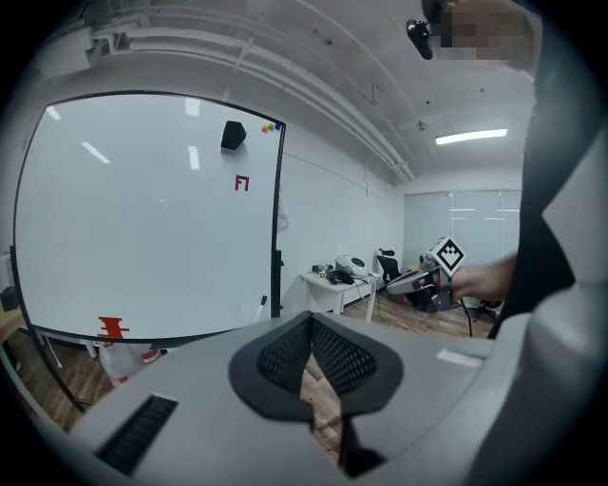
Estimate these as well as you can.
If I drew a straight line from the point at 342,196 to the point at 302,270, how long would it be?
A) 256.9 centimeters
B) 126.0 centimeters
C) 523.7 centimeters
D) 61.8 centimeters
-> B)
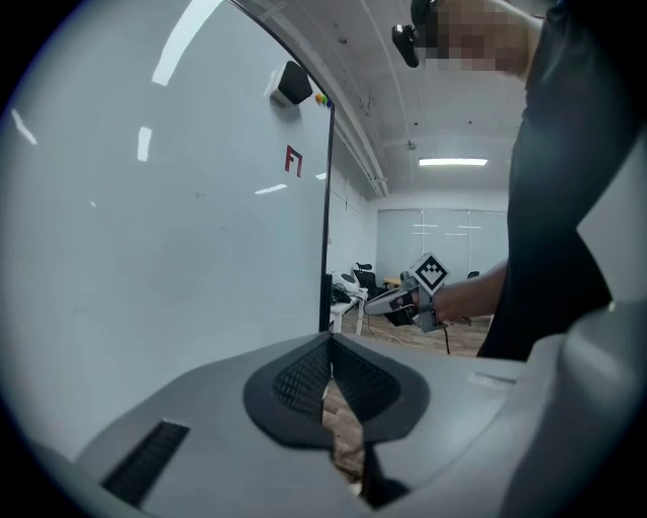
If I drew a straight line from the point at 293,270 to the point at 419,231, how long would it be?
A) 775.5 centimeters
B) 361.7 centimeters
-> B)
